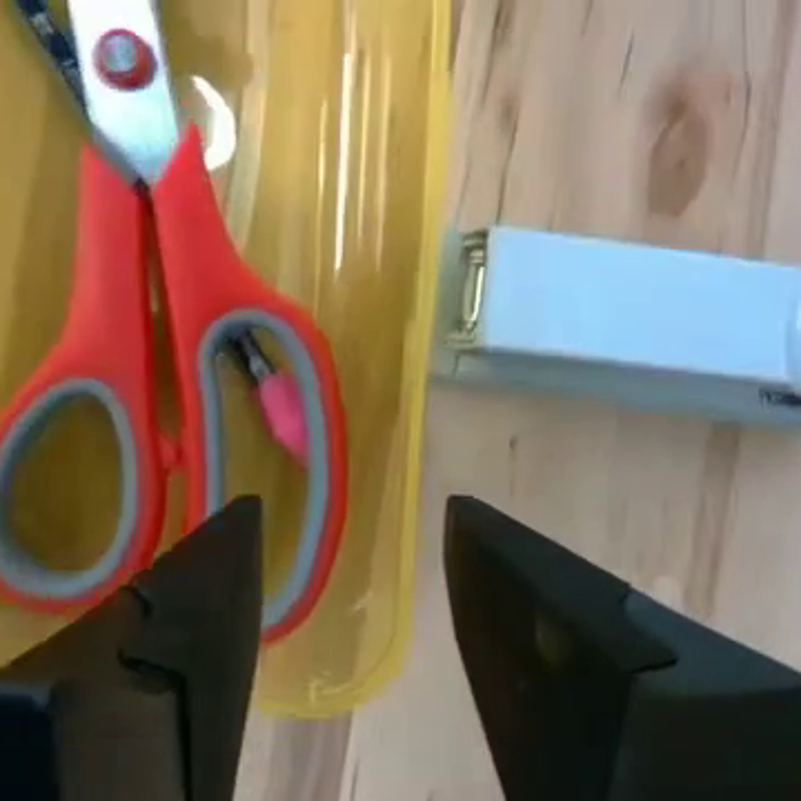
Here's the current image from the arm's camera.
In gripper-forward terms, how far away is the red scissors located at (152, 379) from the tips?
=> The red scissors located at (152, 379): 0.034 m.
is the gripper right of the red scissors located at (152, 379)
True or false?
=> True
